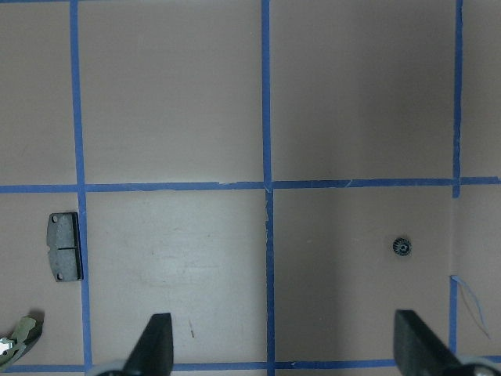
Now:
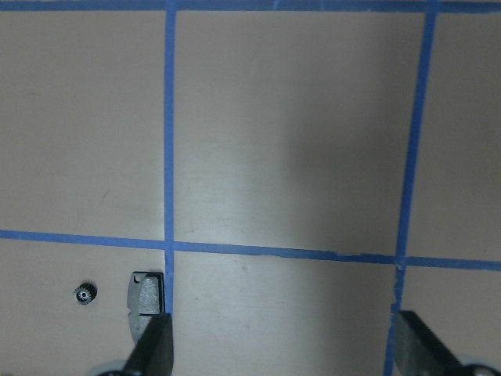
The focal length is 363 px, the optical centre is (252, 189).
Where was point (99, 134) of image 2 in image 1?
[19, 98]
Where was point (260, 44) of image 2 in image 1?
[145, 22]
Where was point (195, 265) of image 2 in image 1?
[104, 204]
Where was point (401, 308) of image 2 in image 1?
[273, 224]
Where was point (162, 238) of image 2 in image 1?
[75, 182]
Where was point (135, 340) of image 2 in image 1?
[55, 275]
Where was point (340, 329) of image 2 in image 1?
[227, 246]
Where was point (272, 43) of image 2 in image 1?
[155, 21]
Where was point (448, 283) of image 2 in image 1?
[305, 199]
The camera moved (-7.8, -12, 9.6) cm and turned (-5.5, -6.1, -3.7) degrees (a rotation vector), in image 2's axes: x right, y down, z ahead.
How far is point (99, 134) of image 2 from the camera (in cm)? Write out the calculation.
Same point in image 1: (19, 98)
Lens distortion: small
With the camera's turn undone = (19, 98) rotated by (5.5, 6.1, 3.7) degrees = (71, 53)
Disparity in y = 53 - 134 = -81 px
Pixels from centre = 53 - 189 = -136 px
Depth = (focal length * move down - pixels from centre * move ahead) / disparity = (363 * (-12) - (-136) * 9.6) / (-81) = (-4356 - (-1305.6)) / (-81) = -3050.4 / (-81) = 37.7 cm
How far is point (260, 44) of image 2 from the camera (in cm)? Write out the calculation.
Same point in image 1: (145, 22)
Lens distortion: small
With the camera's turn undone = (145, 22) rotated by (5.5, 6.1, 3.7) degrees = (194, -23)
Disparity in y = -23 - 44 = -67 px
Pixels from centre = -23 - 189 = -212 px
Depth = (focal length * move down - pixels from centre * move ahead) / disparity = (363 * (-12) - (-212) * 9.6) / (-67) = (-4356 - (-2035.2)) / (-67) = -2320.8 / (-67) = 34.6 cm
